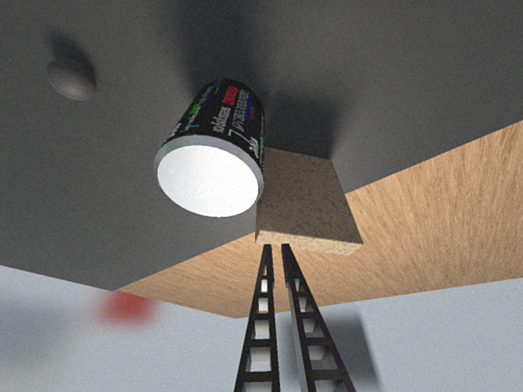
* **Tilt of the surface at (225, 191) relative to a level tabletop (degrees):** 0 degrees
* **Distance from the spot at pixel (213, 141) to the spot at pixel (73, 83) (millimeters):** 154 mm
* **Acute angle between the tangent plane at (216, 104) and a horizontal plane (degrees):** 90 degrees
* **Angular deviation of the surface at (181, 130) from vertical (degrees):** 1 degree
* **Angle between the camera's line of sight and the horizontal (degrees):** 43 degrees
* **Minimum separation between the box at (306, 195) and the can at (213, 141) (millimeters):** 13 mm
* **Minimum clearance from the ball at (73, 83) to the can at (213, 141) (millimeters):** 85 mm
